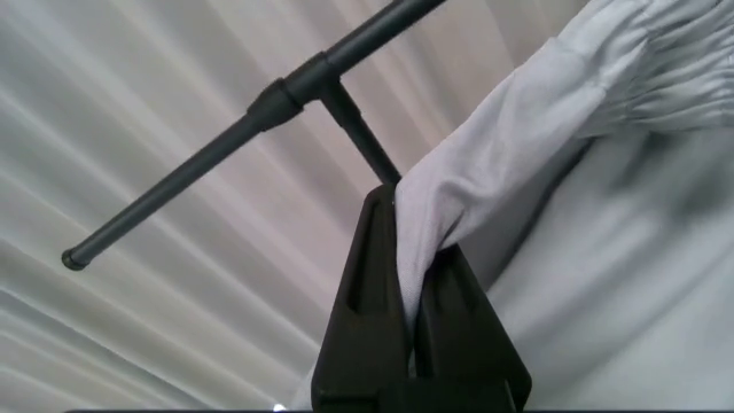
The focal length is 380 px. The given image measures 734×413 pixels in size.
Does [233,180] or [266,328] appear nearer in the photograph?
[233,180]

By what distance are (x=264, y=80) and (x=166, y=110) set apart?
25.1 centimetres

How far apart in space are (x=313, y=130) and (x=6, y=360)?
1.260m

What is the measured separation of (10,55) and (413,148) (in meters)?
0.970

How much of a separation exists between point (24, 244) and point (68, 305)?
0.752 feet

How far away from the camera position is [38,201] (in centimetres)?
95.8

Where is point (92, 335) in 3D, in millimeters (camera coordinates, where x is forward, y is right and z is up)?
(1182, -882, -411)

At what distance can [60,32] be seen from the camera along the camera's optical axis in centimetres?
79.3

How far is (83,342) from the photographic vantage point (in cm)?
119.1

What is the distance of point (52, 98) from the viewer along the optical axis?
0.856m

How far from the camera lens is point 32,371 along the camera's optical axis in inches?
48.30

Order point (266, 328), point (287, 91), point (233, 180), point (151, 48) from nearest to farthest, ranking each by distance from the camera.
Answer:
point (287, 91) < point (151, 48) < point (233, 180) < point (266, 328)

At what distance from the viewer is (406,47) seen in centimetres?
91.0

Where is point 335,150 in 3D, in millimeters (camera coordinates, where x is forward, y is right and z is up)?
(1049, -83, 163)

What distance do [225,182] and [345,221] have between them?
0.362 meters

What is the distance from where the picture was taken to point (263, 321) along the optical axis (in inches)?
49.72

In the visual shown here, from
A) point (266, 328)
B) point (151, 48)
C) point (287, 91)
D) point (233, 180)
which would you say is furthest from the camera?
point (266, 328)

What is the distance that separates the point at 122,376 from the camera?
1.283m

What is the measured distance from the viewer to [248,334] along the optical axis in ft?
4.193

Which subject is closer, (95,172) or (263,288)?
(95,172)

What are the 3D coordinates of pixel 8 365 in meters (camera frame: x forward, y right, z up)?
(1.200, -1.170, -0.514)

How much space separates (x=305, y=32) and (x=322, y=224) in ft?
1.753

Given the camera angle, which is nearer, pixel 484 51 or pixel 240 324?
pixel 484 51
